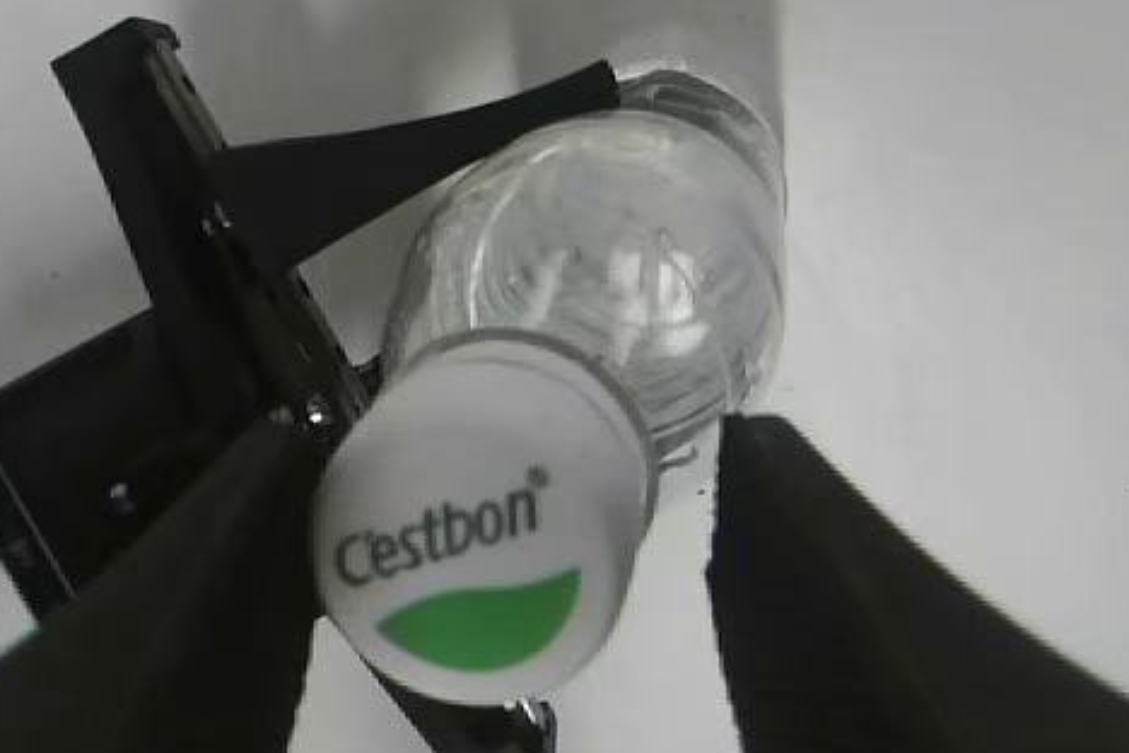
What width must the gripper clear to close on the cap?
(A) 32 mm
(B) 52 mm
(C) 82 mm
A
Work out how far the cap is from the camera's viewpoint.
(A) 34 mm
(B) 117 mm
(C) 18 mm
(D) 63 mm
B
